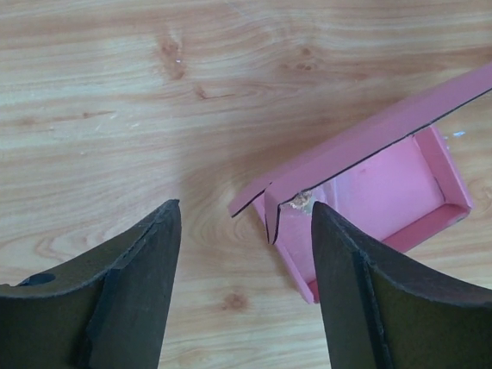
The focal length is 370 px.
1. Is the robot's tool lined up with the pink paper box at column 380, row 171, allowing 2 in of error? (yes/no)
no
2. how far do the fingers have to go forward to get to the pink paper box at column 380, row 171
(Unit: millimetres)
81 mm
